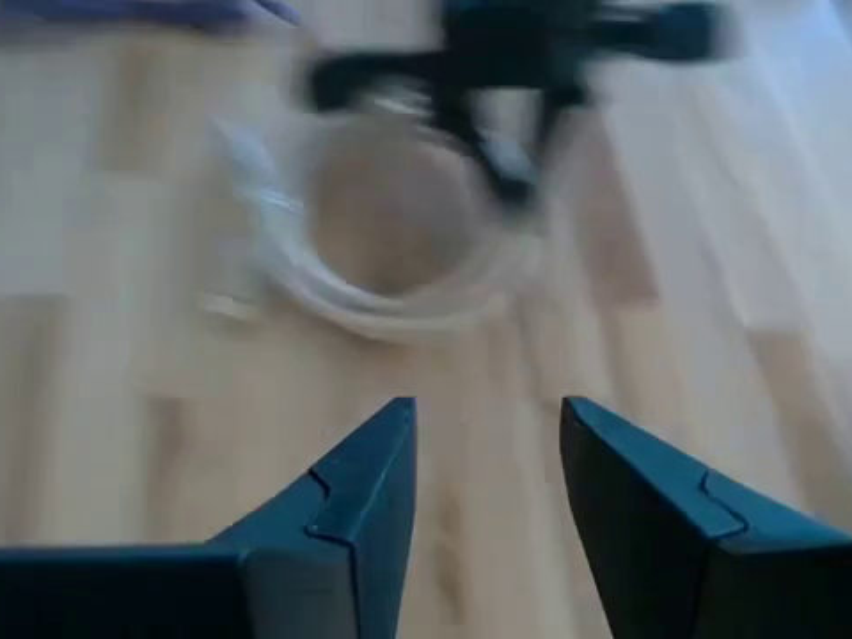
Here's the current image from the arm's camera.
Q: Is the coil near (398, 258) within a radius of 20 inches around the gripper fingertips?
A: yes
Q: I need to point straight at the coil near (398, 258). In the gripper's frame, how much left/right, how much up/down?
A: left 1.4 inches and down 0.9 inches
